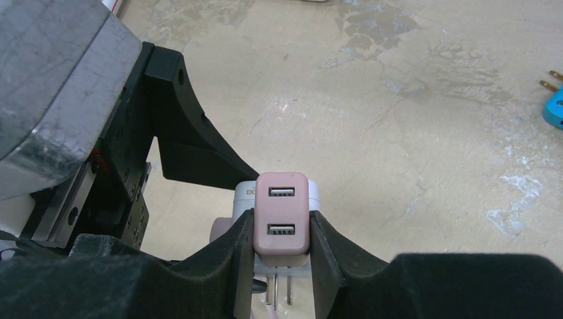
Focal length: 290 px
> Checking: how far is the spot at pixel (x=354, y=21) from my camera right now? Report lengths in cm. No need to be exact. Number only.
35
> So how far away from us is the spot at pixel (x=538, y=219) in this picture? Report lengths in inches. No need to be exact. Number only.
10
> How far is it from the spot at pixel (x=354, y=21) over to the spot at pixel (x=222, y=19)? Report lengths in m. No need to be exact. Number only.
0.19
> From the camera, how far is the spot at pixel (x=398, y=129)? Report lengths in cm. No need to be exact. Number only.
31
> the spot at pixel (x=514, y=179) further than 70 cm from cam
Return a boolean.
false
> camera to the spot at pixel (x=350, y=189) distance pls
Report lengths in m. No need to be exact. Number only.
0.31
